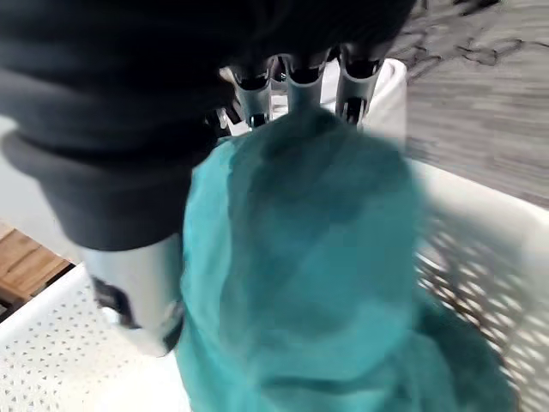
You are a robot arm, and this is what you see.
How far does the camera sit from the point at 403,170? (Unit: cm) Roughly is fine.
approximately 9 cm
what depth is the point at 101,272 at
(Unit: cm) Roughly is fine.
approximately 6 cm
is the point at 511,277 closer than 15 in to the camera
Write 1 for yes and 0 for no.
1
